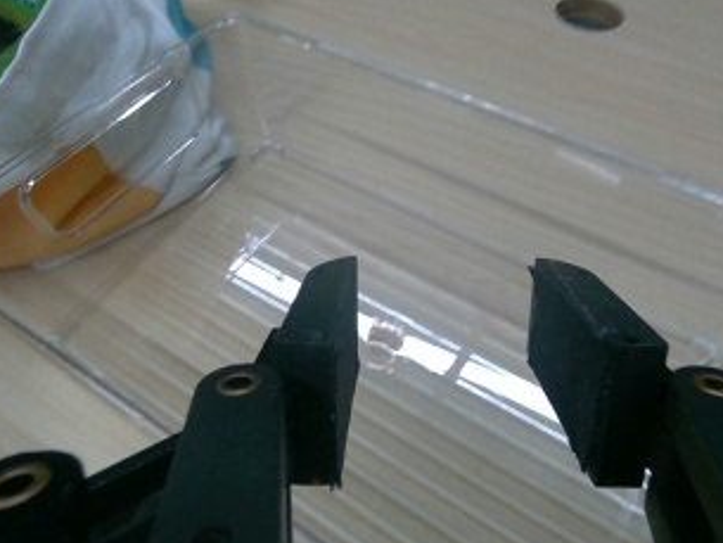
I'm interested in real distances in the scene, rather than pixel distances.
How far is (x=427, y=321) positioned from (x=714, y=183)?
0.591ft

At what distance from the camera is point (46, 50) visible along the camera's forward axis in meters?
0.19

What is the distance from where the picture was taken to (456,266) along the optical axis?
24.6cm

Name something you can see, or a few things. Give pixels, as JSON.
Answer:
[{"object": "clear plastic tray", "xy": [657, 219]}]

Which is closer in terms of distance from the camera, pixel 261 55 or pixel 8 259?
pixel 8 259

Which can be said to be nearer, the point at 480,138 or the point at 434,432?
the point at 434,432

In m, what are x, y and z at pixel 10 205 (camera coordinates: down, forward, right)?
(-0.026, 0.211, -0.137)

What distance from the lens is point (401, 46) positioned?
347mm

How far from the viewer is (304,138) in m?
0.30

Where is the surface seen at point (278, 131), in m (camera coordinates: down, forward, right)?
(-0.082, 0.306, -0.048)

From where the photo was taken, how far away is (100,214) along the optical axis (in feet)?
0.81

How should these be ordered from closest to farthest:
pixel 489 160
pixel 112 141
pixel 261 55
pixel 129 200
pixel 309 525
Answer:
pixel 309 525 < pixel 112 141 < pixel 129 200 < pixel 489 160 < pixel 261 55

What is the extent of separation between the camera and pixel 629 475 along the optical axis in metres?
0.07

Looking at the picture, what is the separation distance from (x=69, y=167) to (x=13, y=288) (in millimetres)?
76

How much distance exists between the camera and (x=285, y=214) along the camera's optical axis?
269 mm

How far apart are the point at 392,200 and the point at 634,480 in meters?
0.21

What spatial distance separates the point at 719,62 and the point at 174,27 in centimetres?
33.5

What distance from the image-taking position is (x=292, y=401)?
2.99 inches
